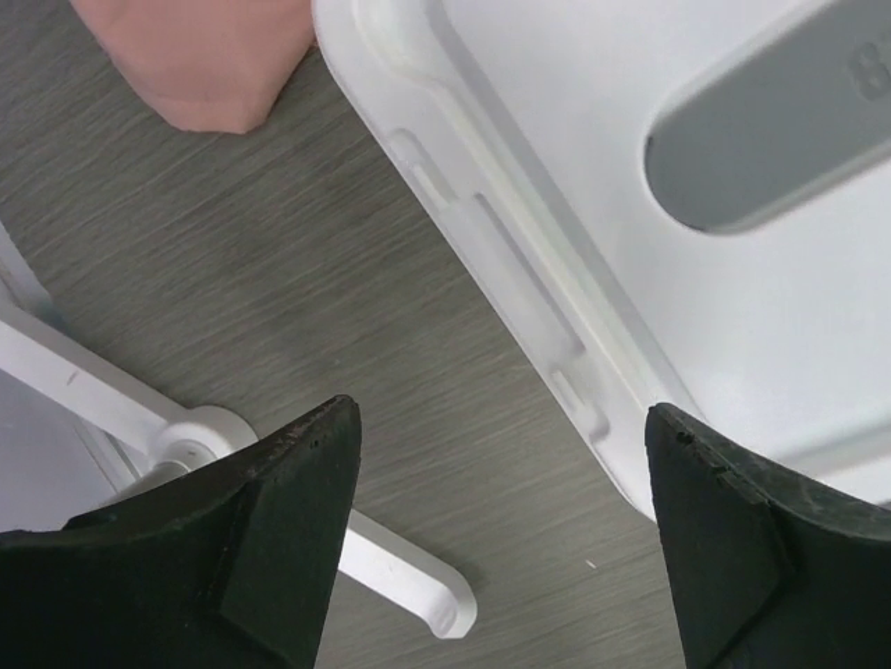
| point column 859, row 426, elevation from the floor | 5.8 inches. |
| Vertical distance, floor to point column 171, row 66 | 1.2 inches. |
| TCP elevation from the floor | 7.2 inches. |
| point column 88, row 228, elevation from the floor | 0.0 inches. |
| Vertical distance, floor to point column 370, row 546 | 0.7 inches. |
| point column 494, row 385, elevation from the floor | 0.0 inches. |
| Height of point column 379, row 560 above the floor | 0.8 inches. |
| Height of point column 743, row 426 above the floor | 5.7 inches. |
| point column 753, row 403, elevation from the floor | 5.7 inches. |
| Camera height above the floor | 12.6 inches. |
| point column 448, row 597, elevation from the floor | 0.8 inches. |
